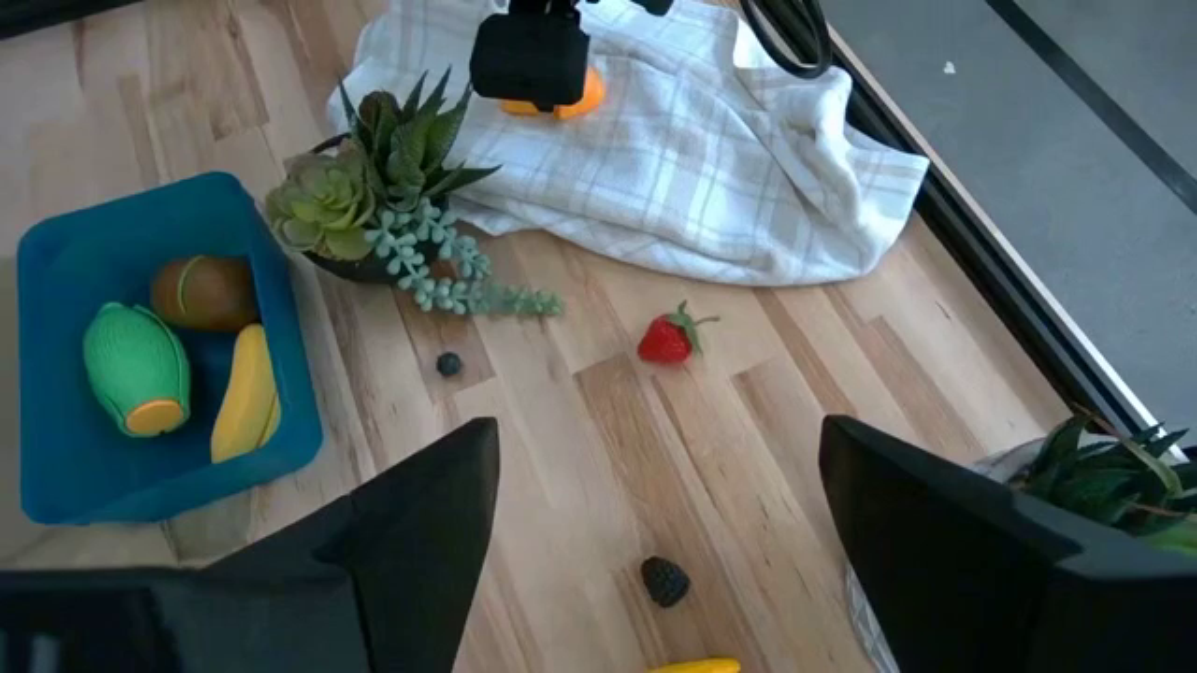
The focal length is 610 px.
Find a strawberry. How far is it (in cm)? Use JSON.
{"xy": [670, 337], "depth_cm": 37.4}
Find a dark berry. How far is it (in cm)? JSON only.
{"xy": [666, 582], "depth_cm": 33.0}
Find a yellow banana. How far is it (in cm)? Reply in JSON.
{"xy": [247, 419], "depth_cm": 34.6}
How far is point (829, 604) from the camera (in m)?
0.34
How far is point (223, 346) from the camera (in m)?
0.39
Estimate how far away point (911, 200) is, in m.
0.42
